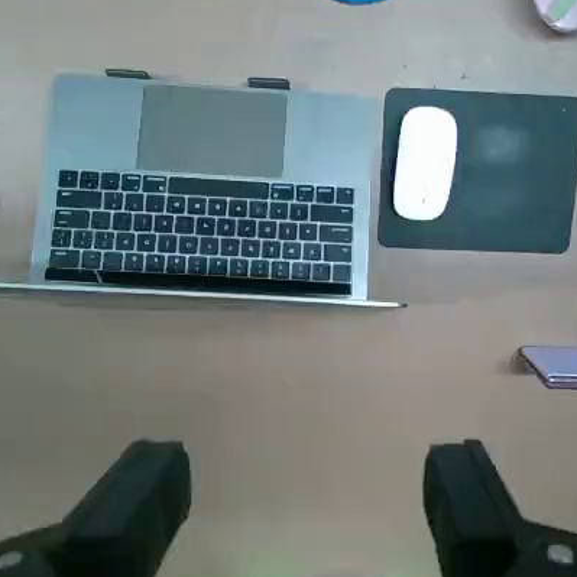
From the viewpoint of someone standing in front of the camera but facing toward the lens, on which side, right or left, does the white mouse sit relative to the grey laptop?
Left
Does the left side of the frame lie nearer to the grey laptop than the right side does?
Yes
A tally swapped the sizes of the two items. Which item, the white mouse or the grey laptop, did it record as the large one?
The white mouse
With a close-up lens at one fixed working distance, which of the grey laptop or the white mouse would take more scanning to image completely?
The grey laptop
